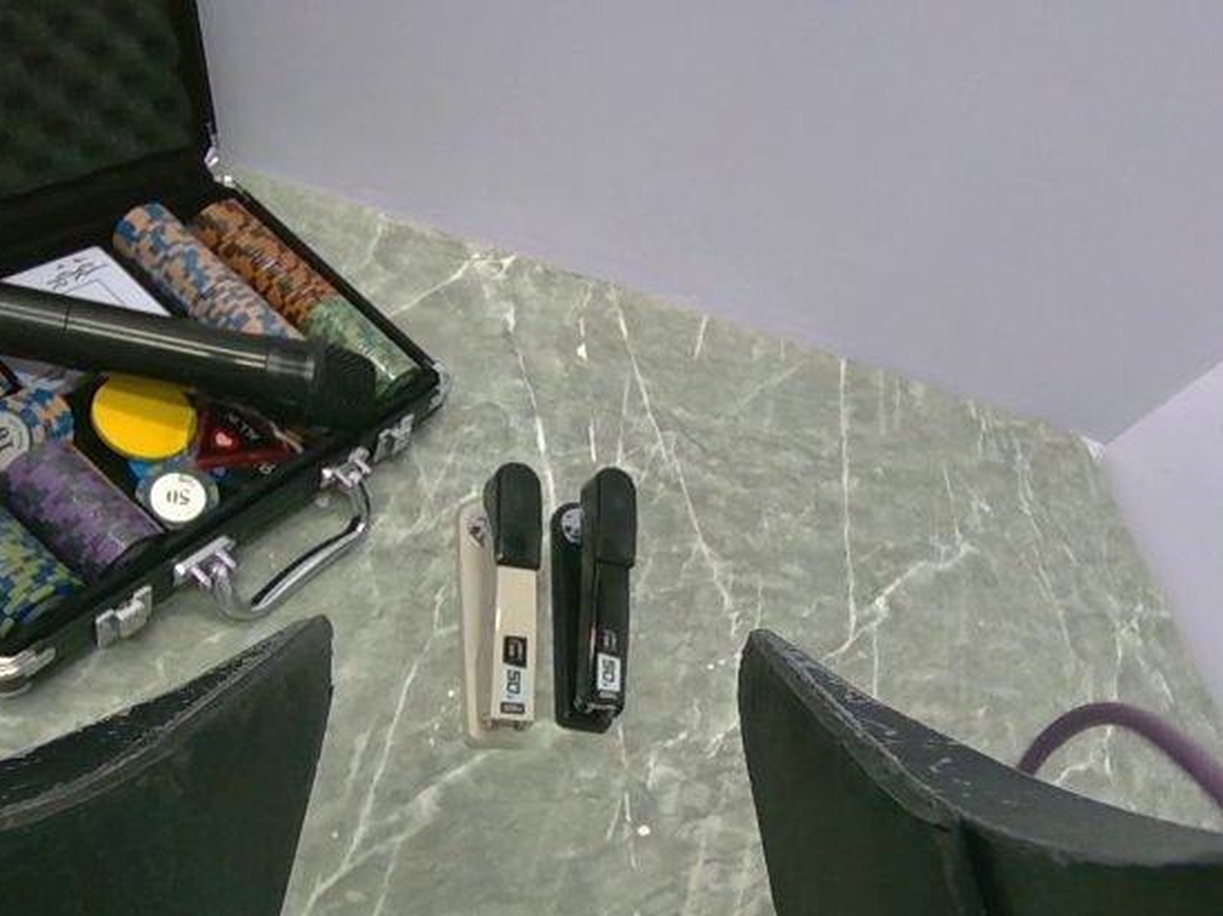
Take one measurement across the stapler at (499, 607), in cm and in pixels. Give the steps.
Physical span ≈ 14.9 cm
Endpoints: (499, 470), (499, 745)
Span in the image = 745 - 470 = 275 px
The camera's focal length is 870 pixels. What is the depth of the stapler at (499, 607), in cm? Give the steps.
Distance = focal length * physical span / span in the image = 870 * 14.9 / 275 = 47.1 cm
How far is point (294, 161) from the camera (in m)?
0.617
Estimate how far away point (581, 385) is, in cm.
64.2
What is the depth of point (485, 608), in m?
0.473
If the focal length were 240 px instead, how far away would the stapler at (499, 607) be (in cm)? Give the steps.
Distance = focal length * physical span / span in the image = 240 * 14.9 / 275 = 13.0 cm
